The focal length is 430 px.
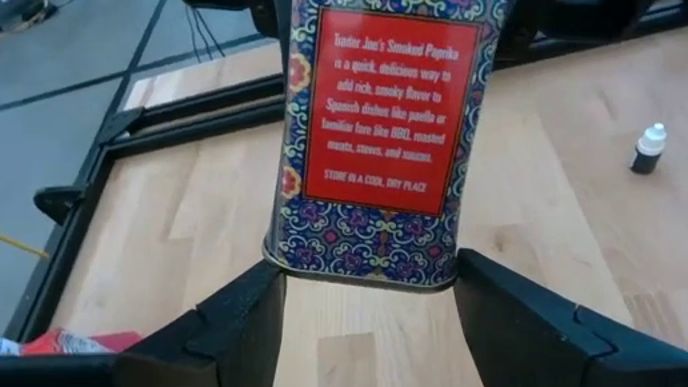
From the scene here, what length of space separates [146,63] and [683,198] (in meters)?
2.886

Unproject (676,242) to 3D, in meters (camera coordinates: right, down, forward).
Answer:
(0.252, 0.037, 0.334)

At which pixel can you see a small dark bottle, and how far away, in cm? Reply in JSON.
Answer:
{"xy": [650, 150], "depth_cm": 35.6}

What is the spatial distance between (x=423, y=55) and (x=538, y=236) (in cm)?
33.0

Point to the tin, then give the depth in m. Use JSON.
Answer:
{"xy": [391, 107], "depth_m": 0.082}

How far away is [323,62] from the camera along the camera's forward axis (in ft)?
0.264

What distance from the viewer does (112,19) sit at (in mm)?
3259

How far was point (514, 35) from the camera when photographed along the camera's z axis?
0.164 meters

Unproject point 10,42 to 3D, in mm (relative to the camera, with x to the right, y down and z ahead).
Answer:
(-2893, -1311, 3581)

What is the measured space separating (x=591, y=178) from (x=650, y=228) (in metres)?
0.063

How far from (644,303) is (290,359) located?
0.886 feet

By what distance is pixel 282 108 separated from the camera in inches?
21.70

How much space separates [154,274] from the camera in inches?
17.86

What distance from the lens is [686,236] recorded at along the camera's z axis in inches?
13.19

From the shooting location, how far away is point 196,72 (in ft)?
2.254

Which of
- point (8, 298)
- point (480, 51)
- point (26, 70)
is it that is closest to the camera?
point (480, 51)

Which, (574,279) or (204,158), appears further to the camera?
(204,158)

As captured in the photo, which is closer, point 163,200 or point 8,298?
point 163,200

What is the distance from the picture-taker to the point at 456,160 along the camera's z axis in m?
0.085
